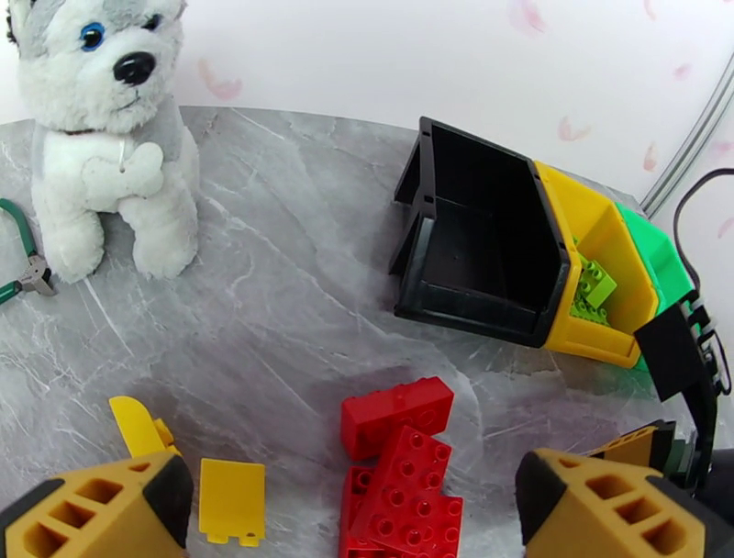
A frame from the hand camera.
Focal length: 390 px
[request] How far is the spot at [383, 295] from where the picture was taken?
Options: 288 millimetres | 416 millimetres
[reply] 288 millimetres
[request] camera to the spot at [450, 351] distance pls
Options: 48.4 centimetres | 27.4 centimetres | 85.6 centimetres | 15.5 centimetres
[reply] 27.4 centimetres
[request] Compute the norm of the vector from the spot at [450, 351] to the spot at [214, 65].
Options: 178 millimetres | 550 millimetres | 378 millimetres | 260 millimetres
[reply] 378 millimetres
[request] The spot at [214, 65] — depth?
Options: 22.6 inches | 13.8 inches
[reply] 13.8 inches
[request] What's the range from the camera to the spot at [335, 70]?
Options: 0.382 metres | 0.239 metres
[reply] 0.382 metres
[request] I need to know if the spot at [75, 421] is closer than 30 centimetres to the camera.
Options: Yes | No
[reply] Yes
